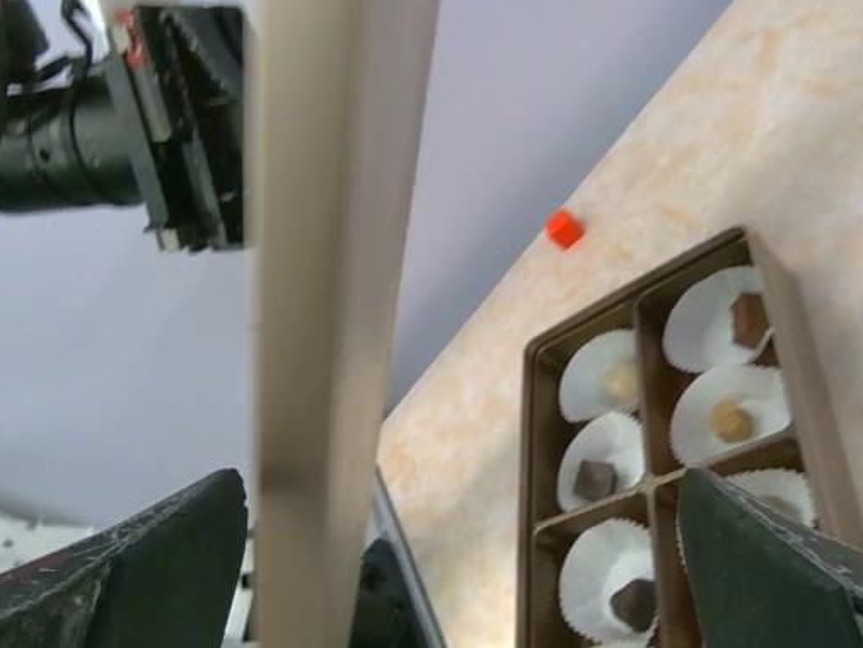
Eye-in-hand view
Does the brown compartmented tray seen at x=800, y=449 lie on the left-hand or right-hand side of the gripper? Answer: Right
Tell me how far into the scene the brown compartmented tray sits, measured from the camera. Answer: 39.8 cm
